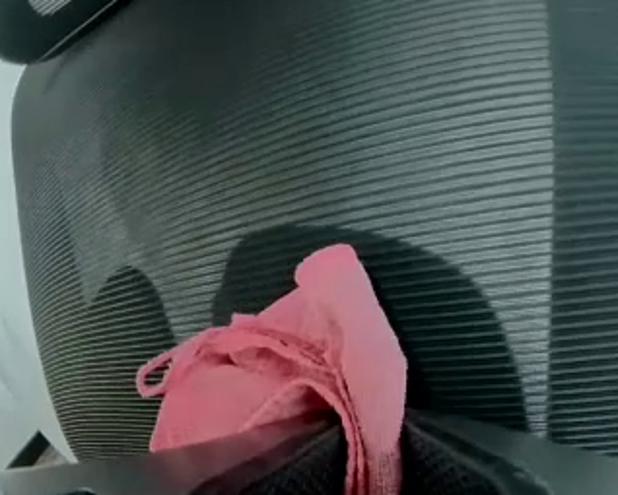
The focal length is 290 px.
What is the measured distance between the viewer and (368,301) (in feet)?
0.312

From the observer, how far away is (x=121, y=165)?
0.597 feet

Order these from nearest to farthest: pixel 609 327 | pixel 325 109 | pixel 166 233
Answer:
pixel 609 327 → pixel 325 109 → pixel 166 233

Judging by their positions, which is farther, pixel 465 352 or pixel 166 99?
pixel 166 99

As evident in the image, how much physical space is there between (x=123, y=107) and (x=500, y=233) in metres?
0.240

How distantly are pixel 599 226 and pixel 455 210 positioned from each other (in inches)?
2.23

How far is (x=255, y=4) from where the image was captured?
0.142 metres

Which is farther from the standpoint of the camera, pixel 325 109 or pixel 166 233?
pixel 166 233

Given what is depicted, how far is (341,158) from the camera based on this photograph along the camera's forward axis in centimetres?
12.4

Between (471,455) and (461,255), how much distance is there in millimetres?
69

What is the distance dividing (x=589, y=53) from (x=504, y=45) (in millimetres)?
37

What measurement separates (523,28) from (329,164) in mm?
103

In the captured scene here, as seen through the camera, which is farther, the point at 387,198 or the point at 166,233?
the point at 166,233

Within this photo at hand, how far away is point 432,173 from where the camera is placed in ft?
0.345

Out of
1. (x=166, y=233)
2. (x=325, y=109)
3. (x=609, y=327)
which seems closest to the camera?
(x=609, y=327)

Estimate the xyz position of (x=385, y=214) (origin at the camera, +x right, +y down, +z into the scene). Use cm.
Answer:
(3.0, -1.4, 11.4)

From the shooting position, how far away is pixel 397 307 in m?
0.110

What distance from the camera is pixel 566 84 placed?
0.260 ft

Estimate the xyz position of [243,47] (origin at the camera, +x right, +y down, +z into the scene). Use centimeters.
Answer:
(-3.9, -10.6, 14.4)

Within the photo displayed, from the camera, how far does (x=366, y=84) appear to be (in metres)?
0.118

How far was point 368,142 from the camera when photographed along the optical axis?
11.8 centimetres

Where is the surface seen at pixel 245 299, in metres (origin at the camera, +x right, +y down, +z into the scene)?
(-0.031, 0.025, 0.142)

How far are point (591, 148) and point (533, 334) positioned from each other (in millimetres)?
77
